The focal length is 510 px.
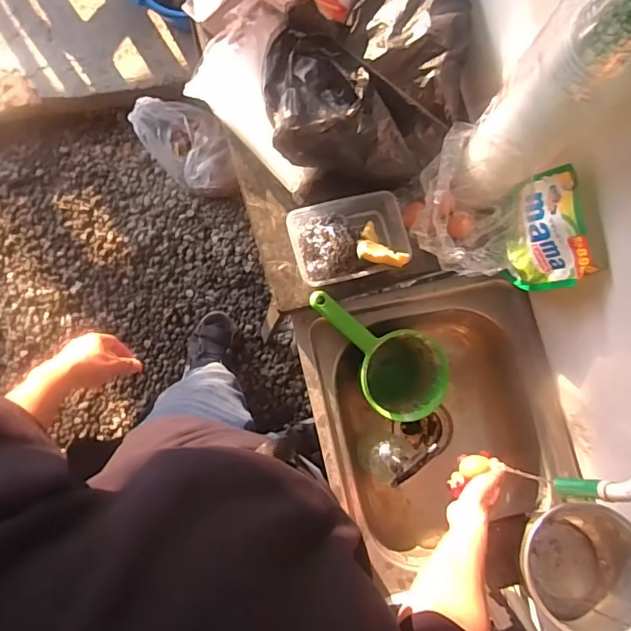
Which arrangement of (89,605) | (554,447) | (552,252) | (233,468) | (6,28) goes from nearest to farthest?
1. (89,605)
2. (233,468)
3. (552,252)
4. (554,447)
5. (6,28)

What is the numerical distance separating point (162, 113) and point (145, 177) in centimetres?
20.7

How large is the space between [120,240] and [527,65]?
1234 mm

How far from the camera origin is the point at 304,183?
79.6 cm

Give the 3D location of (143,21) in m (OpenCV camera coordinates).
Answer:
(-0.496, -0.845, 1.489)

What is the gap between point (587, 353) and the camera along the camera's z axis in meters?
0.726

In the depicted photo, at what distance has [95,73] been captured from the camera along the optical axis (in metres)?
1.461

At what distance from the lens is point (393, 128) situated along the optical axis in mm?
732

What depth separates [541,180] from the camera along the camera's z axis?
0.673m

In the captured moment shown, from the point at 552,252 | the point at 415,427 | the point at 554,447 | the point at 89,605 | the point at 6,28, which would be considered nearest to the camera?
the point at 89,605

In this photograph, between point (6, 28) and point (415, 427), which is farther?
point (6, 28)

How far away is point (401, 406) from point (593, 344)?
30.6cm

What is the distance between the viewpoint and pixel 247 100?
795mm

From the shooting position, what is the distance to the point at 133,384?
4.768 ft

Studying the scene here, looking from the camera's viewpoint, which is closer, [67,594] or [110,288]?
[67,594]

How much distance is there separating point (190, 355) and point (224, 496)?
3.596ft

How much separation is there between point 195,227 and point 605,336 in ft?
3.828

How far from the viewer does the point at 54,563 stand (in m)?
0.240

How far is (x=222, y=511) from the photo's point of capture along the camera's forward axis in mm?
339

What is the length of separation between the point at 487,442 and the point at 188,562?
0.745 m

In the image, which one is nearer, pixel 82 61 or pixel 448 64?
pixel 448 64

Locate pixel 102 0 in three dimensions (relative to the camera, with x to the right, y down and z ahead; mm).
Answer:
(-620, -917, 1508)

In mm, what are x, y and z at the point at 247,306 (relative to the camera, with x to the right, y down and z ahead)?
(-200, -25, 1496)
